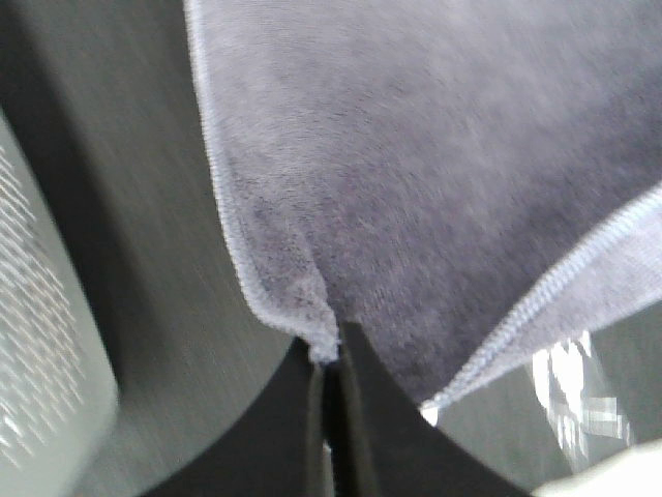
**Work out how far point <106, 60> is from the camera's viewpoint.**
0.30 m

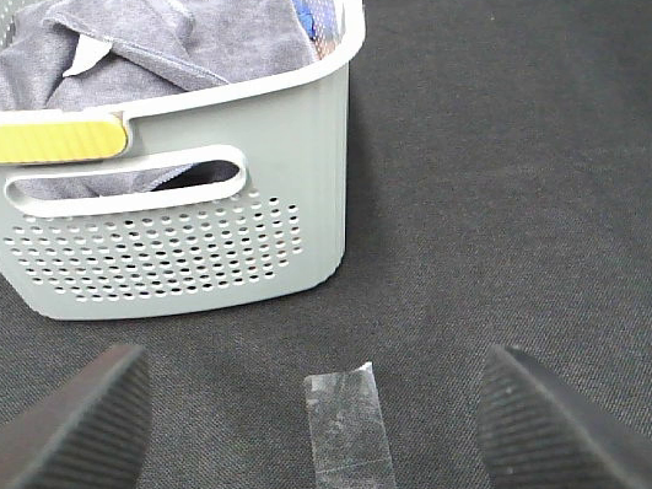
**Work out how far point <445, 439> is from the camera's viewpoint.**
0.36 m

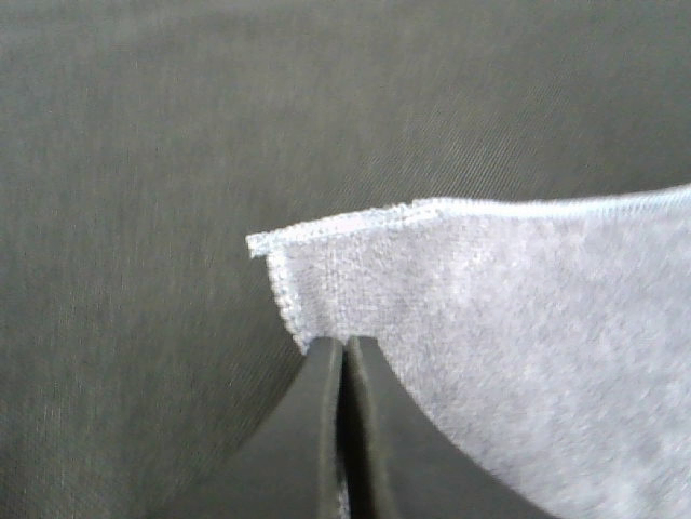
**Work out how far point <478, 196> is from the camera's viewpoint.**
0.26 m

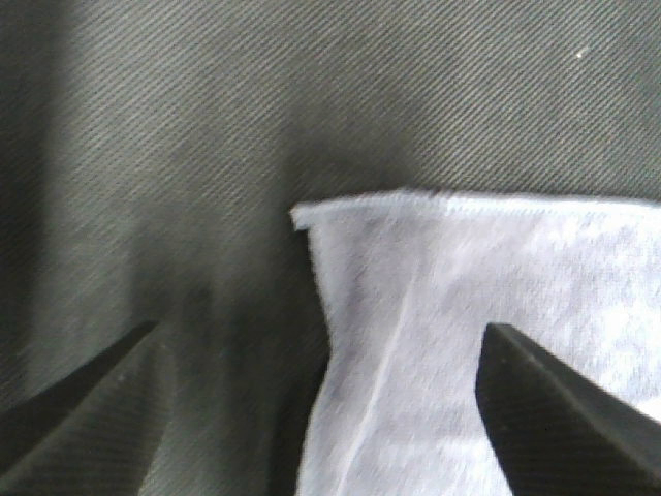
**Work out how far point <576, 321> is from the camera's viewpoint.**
0.17 m

